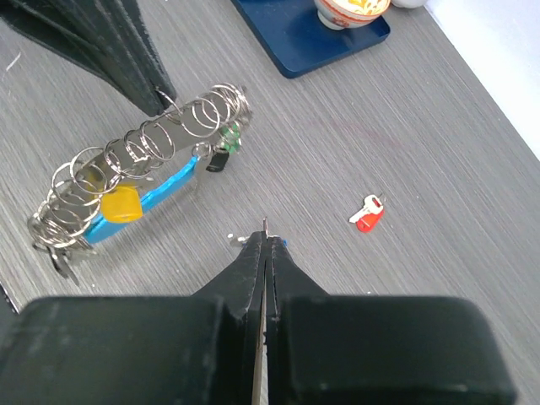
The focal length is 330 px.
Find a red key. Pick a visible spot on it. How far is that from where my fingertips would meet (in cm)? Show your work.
Where the fingertips would meet: at (265, 242), depth: about 14.9 cm
Red key: at (369, 213), depth: about 40.2 cm
Ahead = object depth - fingertip depth = 40.2 - 14.9 = 25.3 cm
Right of the fingertips: about 12.2 cm
Down from the fingertips: about -0.4 cm
Total distance = sqrt(ahead^2 + right^2 + down^2) = sqrt(25.3^2 + 12.2^2 + (-0.4)^2) = 28.1 cm
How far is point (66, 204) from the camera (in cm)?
16.2
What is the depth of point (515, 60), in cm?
52.4
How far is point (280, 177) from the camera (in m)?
0.382
